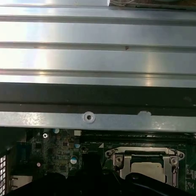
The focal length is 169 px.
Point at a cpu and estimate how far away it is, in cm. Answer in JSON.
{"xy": [144, 169], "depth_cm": 20.7}
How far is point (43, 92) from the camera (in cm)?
6.9
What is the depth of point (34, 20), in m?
0.246
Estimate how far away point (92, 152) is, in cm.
21.6
